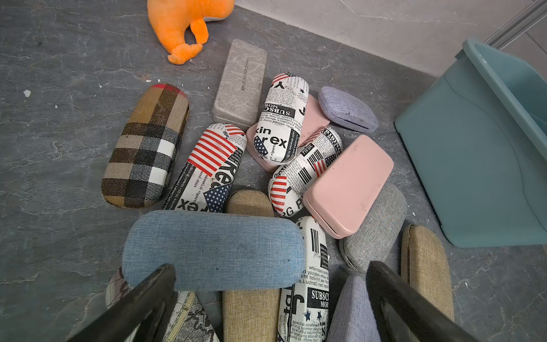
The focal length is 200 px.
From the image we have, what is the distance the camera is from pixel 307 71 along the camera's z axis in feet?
1.454

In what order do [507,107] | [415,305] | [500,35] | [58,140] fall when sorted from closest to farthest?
1. [415,305]
2. [58,140]
3. [507,107]
4. [500,35]

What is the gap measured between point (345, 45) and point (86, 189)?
2.064 ft

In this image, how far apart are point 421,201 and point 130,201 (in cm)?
46.5

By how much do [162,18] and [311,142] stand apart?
11.86 inches

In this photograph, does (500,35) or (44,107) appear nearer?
(44,107)

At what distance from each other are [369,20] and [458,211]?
0.496 m

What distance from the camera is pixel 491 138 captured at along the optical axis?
0.287 meters

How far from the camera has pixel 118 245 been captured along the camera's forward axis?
0.687ft

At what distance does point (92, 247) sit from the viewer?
0.202 m

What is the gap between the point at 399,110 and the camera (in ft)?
1.638

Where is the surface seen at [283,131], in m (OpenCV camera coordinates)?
(0.012, -0.048, 0.254)

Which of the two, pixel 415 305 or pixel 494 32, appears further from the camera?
pixel 494 32

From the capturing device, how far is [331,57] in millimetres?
499

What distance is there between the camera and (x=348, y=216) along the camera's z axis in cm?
23.3

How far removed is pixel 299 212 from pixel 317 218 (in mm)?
39

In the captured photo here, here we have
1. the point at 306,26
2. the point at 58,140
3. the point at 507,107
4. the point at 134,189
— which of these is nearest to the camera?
the point at 134,189

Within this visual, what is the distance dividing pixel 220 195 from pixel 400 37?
688mm

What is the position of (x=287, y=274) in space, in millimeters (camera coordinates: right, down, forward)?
(13, 90, 187)

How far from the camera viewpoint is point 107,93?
0.890 ft

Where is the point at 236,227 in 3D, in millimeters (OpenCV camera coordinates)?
(-34, 48, 184)

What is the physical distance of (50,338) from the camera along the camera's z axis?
170 mm

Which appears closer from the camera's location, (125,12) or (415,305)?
(415,305)
